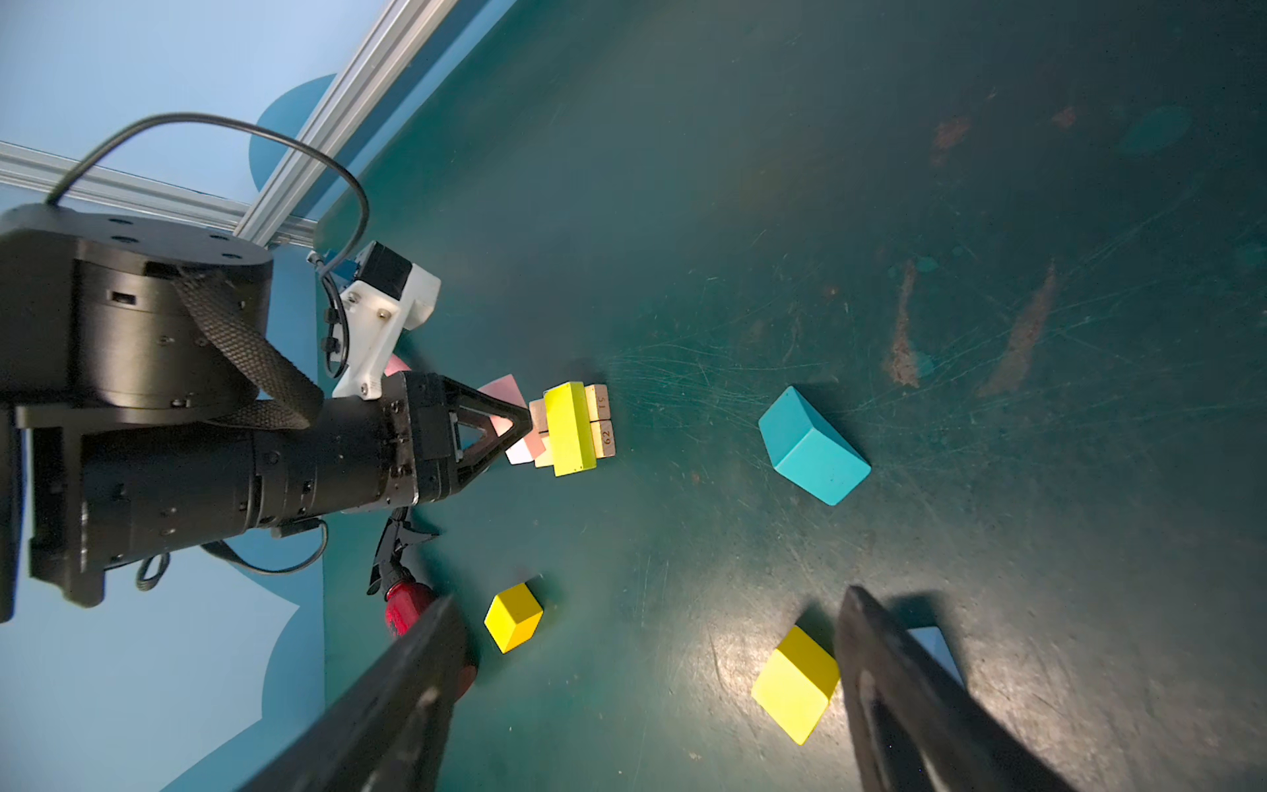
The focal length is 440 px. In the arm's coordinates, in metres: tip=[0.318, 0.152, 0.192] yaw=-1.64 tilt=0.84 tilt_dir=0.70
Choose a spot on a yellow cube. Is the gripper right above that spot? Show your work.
Yellow cube: pixel (794, 688)
Where the gripper would land: (838, 492)
Error right in the picture ≈ -0.019 m
Error up in the picture ≈ -0.087 m
Picture right, in the arm's axes = (cos(yaw), sin(yaw)) = (cos(-1.64), sin(-1.64)) = (-0.069, -0.998)
Picture up, in the arm's axes = (-sin(yaw), cos(yaw)) = (0.998, -0.069)
Move = error right × picture right + error up × picture up = -0.019 × (-0.069, -0.998) + (-0.087) × (0.998, -0.069) = (-0.086, 0.025) m
Goal = tip + move = (0.318, 0.152) + (-0.086, 0.025) = (0.232, 0.177) m
Distance to move = √((-0.086)² + 0.025²) = 0.090 m
Lined up (within 0.02 m)? 0.090 ≥ 0.02, so no
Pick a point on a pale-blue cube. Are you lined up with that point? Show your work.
Pale-blue cube: pixel (815, 460)
Where the gripper would land: (838, 492)
Error right in the picture ≈ -0.007 m
Error up in the picture ≈ 0.017 m
Picture right, in the arm's axes = (cos(yaw), sin(yaw)) = (cos(-1.64), sin(-1.64)) = (-0.069, -0.998)
Picture up, in the arm's axes = (-sin(yaw), cos(yaw)) = (0.998, -0.069)
Move = error right × picture right + error up × picture up = -0.007 × (-0.069, -0.998) + 0.017 × (0.998, -0.069) = (0.017, 0.006) m
Goal = tip + move = (0.318, 0.152) + (0.017, 0.006) = (0.335, 0.158) m
Distance to move = √(0.017² + 0.006²) = 0.018 m
Lined up (within 0.02 m)? 0.018 < 0.02, so yes
